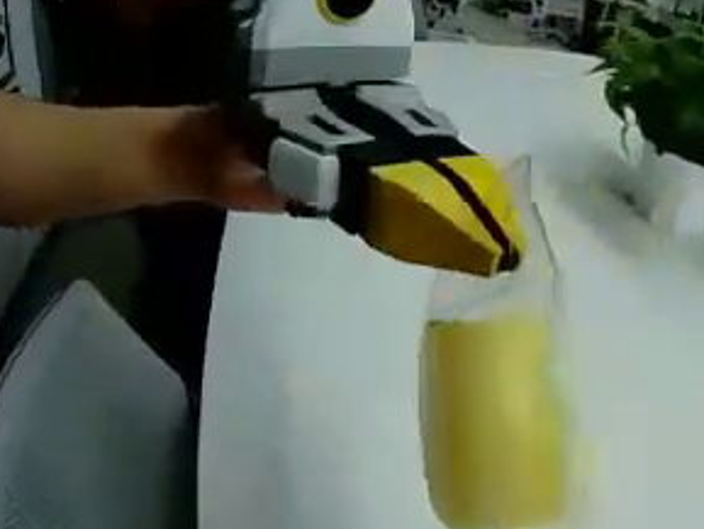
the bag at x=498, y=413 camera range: 13.8 cm.
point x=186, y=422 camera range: 43.5 cm.
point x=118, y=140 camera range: 28.4 cm.
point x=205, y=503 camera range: 37.5 cm.
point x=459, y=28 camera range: 513.8 cm.
